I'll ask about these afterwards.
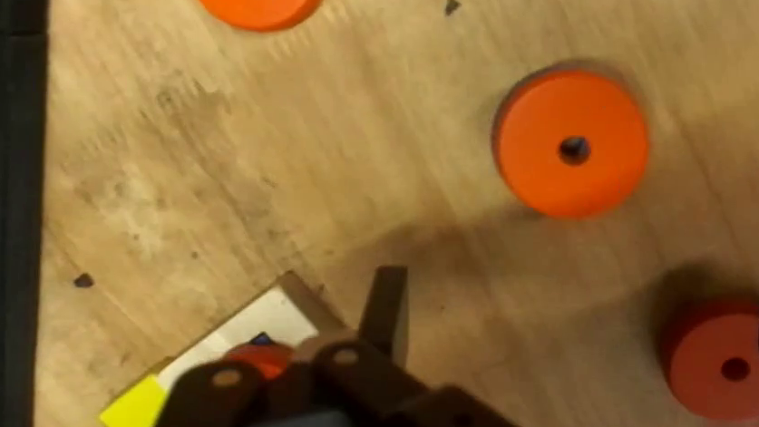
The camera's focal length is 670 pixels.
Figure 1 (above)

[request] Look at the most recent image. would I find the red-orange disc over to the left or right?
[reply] Right.
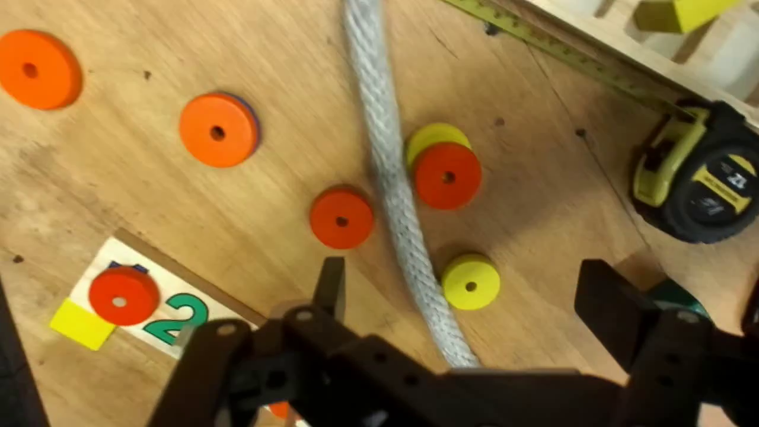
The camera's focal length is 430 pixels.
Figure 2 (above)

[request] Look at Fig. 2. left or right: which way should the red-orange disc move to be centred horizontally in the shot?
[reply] Right.
